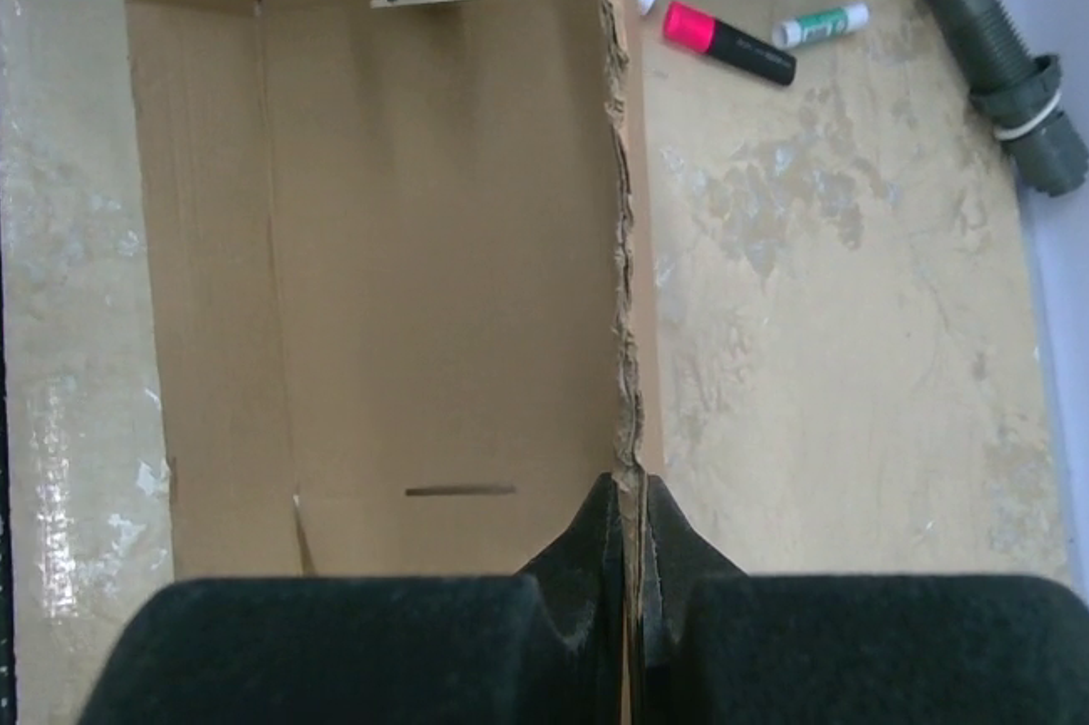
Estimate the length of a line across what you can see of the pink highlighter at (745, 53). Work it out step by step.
Real size ≈ 10.5 cm
Edge pixels: (666, 16), (793, 76)
Apparent size = √((793 - 666)² + (76 - 16)²) = 140 px
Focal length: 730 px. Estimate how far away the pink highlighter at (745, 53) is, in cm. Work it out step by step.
Depth = focal length × real size / apparent size = 730 × 10.5 / 140 = 54.8 cm
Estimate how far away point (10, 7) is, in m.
0.365
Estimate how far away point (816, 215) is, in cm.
54.5
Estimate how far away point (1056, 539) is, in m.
0.606
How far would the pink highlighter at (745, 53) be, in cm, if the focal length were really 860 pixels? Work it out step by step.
Depth = focal length × real size / apparent size = 860 × 10.5 / 140 = 64.5 cm
